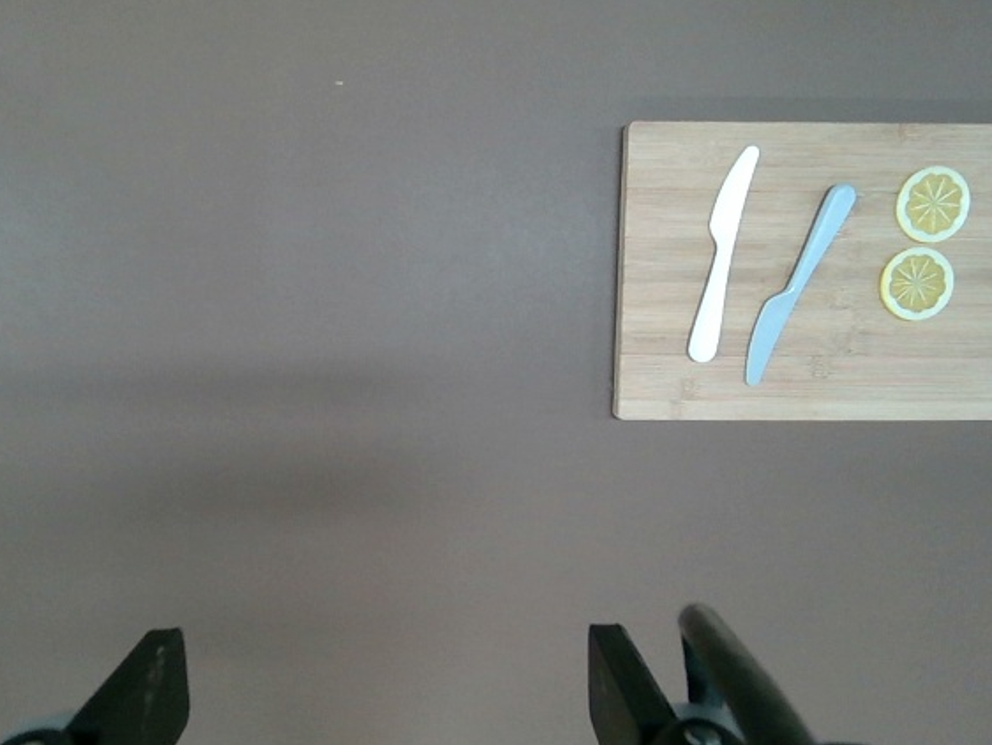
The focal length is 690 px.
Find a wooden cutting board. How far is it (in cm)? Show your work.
Location: (848, 362)
Opposite edges: (803, 124), (803, 419)
Size in pixels = 419 - 124 = 295 px
Physical size ~ 23.6 cm
Depth = focal length * physical size / size in pixels = 690 * 23.6 / 295 = 55.2 cm
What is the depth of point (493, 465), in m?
0.582
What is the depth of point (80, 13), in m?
0.533
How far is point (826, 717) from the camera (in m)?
0.611
